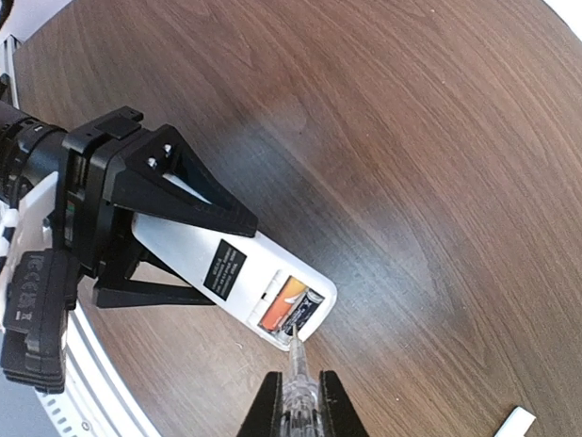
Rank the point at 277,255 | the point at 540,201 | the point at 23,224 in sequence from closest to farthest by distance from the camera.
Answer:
the point at 23,224, the point at 277,255, the point at 540,201

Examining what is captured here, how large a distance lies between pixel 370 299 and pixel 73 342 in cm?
28.2

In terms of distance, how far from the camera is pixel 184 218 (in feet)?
0.47

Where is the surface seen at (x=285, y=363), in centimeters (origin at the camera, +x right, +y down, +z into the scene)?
(-0.4, 11.4, 23.6)

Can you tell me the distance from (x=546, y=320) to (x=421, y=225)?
16.2 centimetres

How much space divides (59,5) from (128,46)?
23.4 centimetres

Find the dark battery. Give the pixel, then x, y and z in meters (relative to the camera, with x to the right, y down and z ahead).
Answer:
[308,313], at (0.009, 0.051, 0.167)

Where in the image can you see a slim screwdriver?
(298, 367)

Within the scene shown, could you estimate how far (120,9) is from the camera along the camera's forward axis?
0.33 metres

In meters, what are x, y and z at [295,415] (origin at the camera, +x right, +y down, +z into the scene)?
(0.001, 0.054, 0.076)

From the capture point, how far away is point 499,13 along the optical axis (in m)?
0.29

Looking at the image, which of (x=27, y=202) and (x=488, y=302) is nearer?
(x=27, y=202)

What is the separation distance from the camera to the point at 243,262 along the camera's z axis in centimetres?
16.6

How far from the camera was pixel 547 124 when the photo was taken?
255 millimetres

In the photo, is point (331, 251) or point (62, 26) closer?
point (331, 251)

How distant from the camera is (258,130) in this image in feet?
0.90

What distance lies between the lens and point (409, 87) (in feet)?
0.89

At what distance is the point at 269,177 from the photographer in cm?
26.4

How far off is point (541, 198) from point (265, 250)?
0.889 feet
